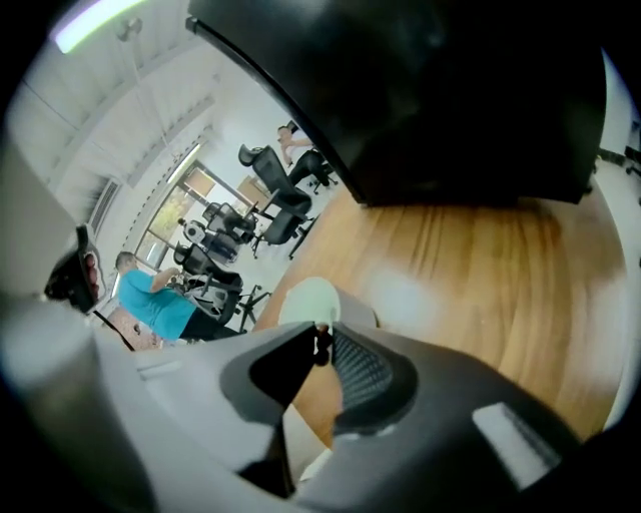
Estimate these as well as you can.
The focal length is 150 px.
Prompt: Distance from camera: which is greater, the spot at pixel (305, 206) or the spot at pixel (458, 276)?
Response: the spot at pixel (305, 206)

Prompt: So how far away from us is the spot at pixel (343, 203) in this picture?
Response: approximately 15.1 in

Prompt: The spot at pixel (246, 276) to the spot at pixel (305, 206), how far?
Response: approximately 74.3 in

Prompt: What's the range from the camera to the spot at pixel (393, 324)?
Response: approximately 6.8 in

Prompt: what is distance of the spot at pixel (246, 276) to the camera
Response: approximately 98.6 in

Prompt: How far into the scene is the spot at pixel (369, 232), counting from the camera?
Response: approximately 10.9 in

Prompt: How far back from the lens is the spot at pixel (329, 386)?
Response: approximately 6.9 in

Prompt: Find the real distance, not the image one, between the spot at pixel (393, 324) and the spot at pixel (458, 276).
Response: approximately 4.0 in

